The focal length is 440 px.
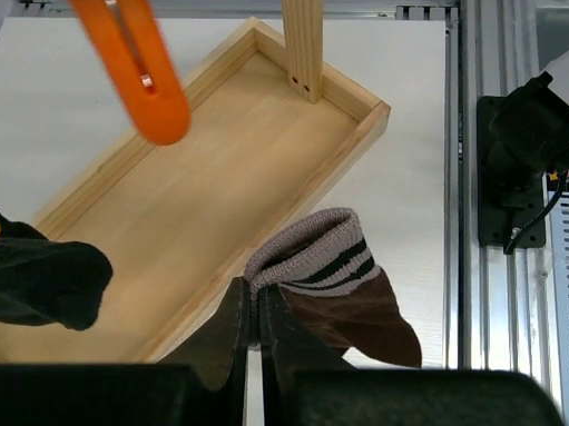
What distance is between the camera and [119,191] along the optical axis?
56.8 centimetres

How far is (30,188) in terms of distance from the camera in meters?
0.59

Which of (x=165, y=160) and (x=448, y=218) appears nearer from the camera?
(x=448, y=218)

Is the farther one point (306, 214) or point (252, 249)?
point (306, 214)

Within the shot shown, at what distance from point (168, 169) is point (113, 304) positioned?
0.616ft

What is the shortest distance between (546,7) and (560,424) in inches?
29.72

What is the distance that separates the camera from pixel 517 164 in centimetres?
47.6

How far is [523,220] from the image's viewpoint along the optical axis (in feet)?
1.65

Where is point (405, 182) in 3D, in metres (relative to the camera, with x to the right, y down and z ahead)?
(0.150, -0.037, 0.547)

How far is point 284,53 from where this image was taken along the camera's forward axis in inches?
23.18

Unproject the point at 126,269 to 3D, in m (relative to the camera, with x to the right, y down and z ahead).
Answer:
(-0.196, 0.071, 0.527)

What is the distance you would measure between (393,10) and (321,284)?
2.080ft

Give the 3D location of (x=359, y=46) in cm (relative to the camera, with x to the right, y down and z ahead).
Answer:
(10.5, -23.7, 63.2)

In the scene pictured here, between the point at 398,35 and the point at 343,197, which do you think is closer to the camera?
the point at 343,197

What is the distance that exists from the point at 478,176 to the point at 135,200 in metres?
0.43

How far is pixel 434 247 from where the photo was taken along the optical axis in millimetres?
514

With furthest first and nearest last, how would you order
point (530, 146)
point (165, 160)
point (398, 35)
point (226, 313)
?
point (398, 35), point (165, 160), point (530, 146), point (226, 313)

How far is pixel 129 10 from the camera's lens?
0.09 meters

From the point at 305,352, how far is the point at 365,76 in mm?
581

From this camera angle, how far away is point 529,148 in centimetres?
42.3

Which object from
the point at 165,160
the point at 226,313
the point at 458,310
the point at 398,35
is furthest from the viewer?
the point at 398,35

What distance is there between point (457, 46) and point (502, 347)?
0.41 meters

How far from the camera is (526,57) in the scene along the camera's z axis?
0.60 metres
